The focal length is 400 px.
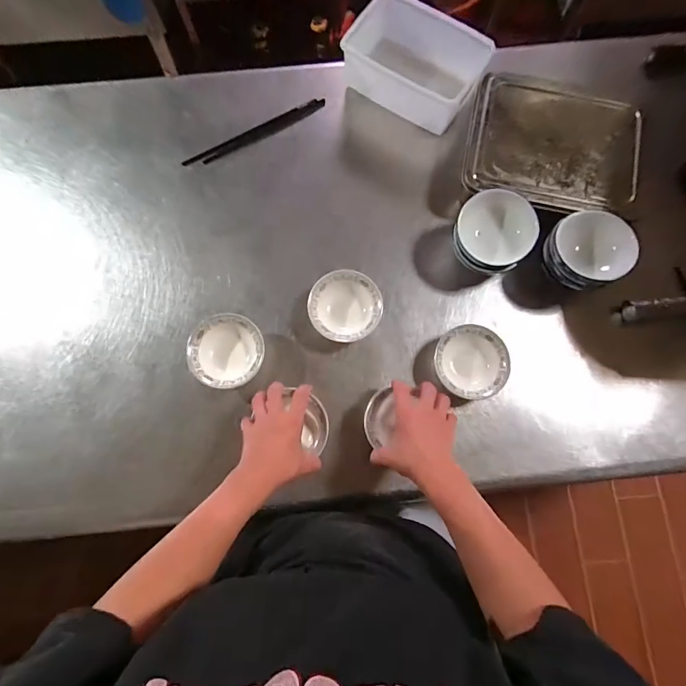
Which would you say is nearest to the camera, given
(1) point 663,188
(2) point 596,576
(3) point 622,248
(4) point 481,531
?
(4) point 481,531

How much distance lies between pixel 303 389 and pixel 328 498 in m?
0.176

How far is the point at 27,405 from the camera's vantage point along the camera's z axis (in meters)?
0.606

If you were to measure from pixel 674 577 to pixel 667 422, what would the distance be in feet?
3.697

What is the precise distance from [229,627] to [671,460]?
66.2 centimetres

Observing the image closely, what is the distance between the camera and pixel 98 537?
1.249 metres

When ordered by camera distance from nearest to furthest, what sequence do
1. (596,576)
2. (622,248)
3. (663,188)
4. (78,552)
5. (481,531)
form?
(481,531) < (622,248) < (663,188) < (78,552) < (596,576)

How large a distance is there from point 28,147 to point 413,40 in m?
0.702

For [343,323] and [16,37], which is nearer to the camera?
[343,323]

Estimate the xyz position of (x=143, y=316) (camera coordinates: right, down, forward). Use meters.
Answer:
(-0.320, -0.042, 0.640)

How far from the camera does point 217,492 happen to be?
1.445 feet

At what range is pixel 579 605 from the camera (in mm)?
1269

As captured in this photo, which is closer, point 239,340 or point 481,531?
point 481,531

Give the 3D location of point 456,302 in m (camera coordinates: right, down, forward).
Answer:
(0.182, -0.064, 0.642)

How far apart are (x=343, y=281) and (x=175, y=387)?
12.18 inches

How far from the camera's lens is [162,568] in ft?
1.283

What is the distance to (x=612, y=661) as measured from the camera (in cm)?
29.7

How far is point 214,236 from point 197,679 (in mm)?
591

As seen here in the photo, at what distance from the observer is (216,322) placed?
607 mm

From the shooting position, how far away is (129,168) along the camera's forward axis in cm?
70.9

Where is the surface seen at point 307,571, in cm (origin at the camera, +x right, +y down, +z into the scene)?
(-3.2, 20.9, 36.5)

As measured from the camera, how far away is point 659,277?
67.0cm

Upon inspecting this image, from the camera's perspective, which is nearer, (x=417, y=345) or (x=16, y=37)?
(x=417, y=345)
